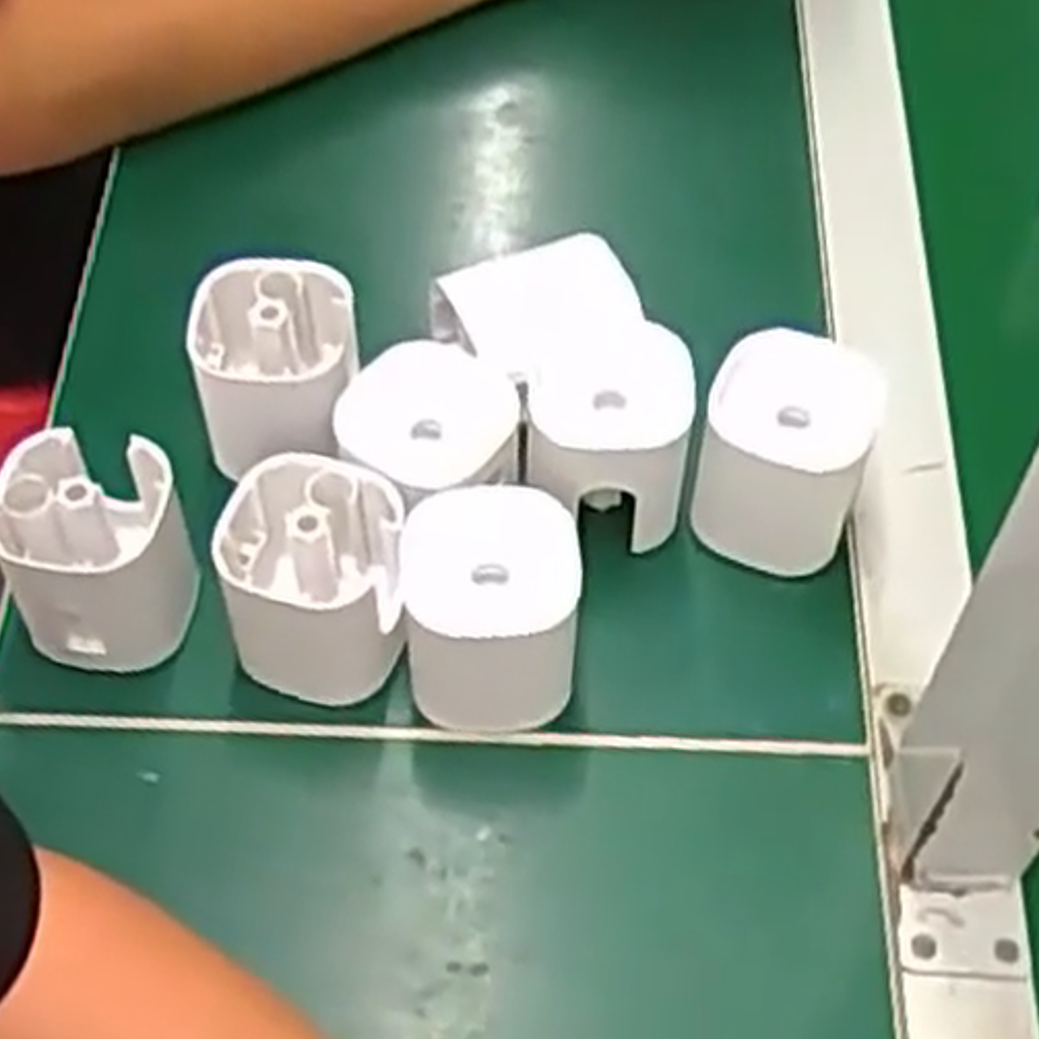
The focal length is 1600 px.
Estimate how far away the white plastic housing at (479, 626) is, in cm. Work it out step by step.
Endpoints: (490, 485), (490, 737)
True size ~ 8.0 cm
Size in pixels = 737 - 485 = 252 px
Distance = focal length * true size / size in pixels = 1600 * 8.0 / 252 = 50.8 cm
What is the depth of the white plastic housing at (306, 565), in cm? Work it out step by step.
Endpoints: (310, 454), (310, 705)
True size ~ 8.0 cm
Size in pixels = 705 - 454 = 251 px
Distance = focal length * true size / size in pixels = 1600 * 8.0 / 251 = 51.0 cm
